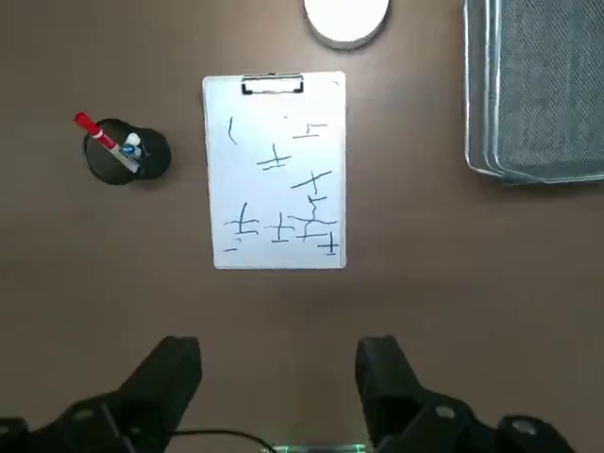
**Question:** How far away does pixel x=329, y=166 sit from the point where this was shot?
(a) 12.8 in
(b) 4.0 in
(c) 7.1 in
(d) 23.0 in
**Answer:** d

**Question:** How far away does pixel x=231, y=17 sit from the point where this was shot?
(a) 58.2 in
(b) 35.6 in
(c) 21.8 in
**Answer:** c

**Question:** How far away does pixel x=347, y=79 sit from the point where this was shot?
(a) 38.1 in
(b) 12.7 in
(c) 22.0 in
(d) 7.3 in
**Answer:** c

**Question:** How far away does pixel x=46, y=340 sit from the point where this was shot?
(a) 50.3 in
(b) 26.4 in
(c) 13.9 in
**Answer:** b

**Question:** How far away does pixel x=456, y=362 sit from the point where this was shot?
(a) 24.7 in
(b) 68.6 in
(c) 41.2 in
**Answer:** a

